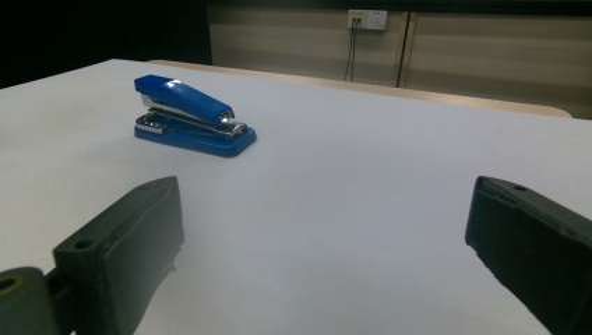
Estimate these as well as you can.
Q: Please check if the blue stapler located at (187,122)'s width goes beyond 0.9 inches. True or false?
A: True
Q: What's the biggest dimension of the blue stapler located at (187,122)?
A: 4.7 inches
